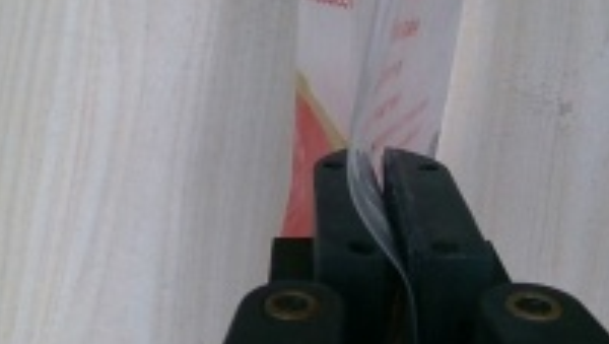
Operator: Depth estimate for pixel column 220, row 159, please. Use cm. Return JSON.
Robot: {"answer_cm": 27.2}
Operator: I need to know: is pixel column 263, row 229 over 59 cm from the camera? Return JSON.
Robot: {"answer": false}
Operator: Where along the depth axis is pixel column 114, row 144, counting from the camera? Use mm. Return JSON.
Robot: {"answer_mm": 280}
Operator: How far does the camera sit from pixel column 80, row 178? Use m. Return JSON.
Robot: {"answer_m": 0.280}
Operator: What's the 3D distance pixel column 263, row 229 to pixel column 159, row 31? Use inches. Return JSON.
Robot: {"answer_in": 3.7}
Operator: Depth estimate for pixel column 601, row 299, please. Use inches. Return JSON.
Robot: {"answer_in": 9.5}
